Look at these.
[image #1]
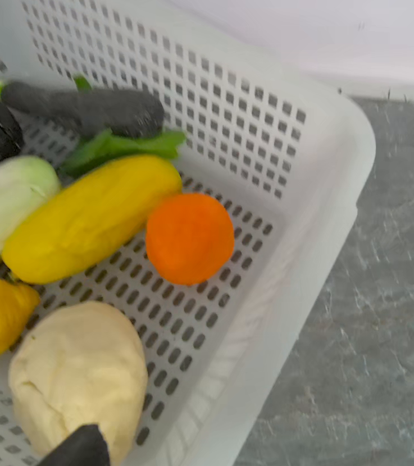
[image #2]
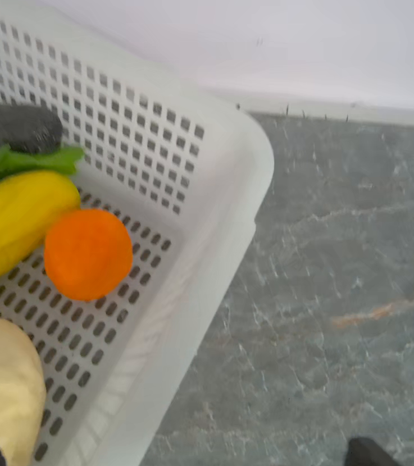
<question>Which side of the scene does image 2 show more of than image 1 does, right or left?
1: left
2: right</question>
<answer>2</answer>
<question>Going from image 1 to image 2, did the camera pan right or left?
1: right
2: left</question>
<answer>1</answer>
